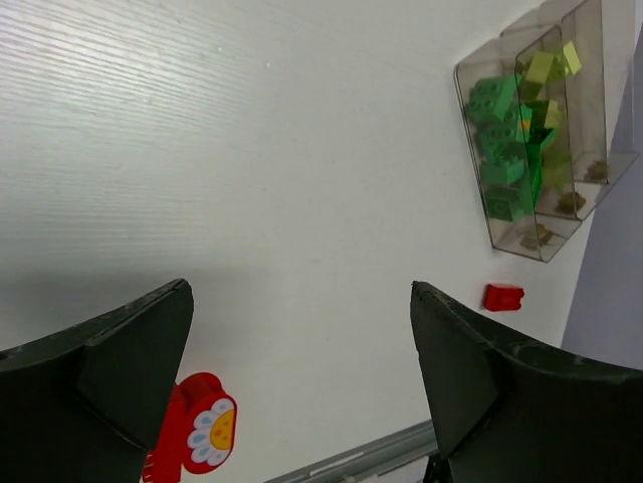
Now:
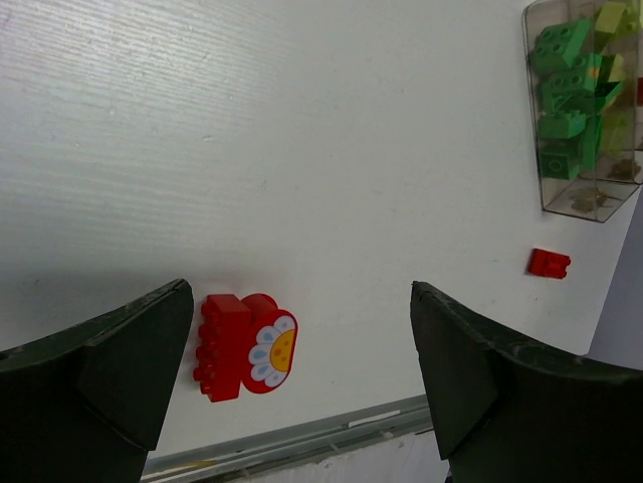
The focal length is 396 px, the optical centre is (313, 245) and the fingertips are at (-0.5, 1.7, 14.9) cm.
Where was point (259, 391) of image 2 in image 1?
[202, 472]
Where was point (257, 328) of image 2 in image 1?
[194, 415]
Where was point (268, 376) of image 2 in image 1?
[210, 456]
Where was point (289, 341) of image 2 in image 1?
[229, 421]
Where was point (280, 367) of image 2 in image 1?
[222, 446]
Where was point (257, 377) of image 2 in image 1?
[199, 459]
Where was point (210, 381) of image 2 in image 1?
[151, 470]
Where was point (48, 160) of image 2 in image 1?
out of view
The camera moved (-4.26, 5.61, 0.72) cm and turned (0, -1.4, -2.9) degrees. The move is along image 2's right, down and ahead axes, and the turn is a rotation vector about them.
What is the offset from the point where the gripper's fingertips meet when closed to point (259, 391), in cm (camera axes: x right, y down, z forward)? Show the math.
Match in image 1: (202, 472)
Lens distortion: small
Corrected for the turn = (202, 472) rotated by (0, 1.4, 2.9) degrees = (201, 465)
Parallax in y = 465 - 391 = 74 px
Pixels from centre = 465 - 245 = 220 px
Depth = (focal length * move down - pixels from centre * move ahead) / parallax = (396 * 5.61 - 220 * 0.72) / 74 = (2221.56 - 158.4) / 74 = 2063.16 / 74 = 27.9 cm
Right of the camera = (x - centre x) * depth / focal length = (259 - 313) * 27.9 / 396 = -3.8 cm
Down from the camera = (y - centre y) * depth / focal length = (391 - 245) * 27.9 / 396 = 10.3 cm
Offset = (right, down, depth) - fingertips = (-3.8, 10.3, 27.9) - (-0.5, 1.7, 14.9) = (-3.3, 8.6, 13.0) cm
Between the fingers? no
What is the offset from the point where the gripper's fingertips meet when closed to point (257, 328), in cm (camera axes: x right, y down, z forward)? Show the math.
Match in image 1: (194, 415)
Lens distortion: small
Corrected for the turn = (194, 415) rotated by (0, 1.4, 2.9) degrees = (196, 408)
Parallax in y = 408 - 328 = 80 px
Pixels from centre = 408 - 245 = 163 px
Depth = (focal length * move down - pixels from centre * move ahead) / parallax = (396 * 5.61 - 163 * 0.72) / 80 = (2221.56 - 117.36) / 80 = 2104.2 / 80 = 26.3 cm
Right of the camera = (x - centre x) * depth / focal length = (257 - 313) * 26.3 / 396 = -3.7 cm
Down from the camera = (y - centre y) * depth / focal length = (328 - 245) * 26.3 / 396 = 5.5 cm
Offset = (right, down, depth) - fingertips = (-3.7, 5.5, 26.3) - (-0.5, 1.7, 14.9) = (-3.2, 3.8, 11.4) cm
Between the fingers? no
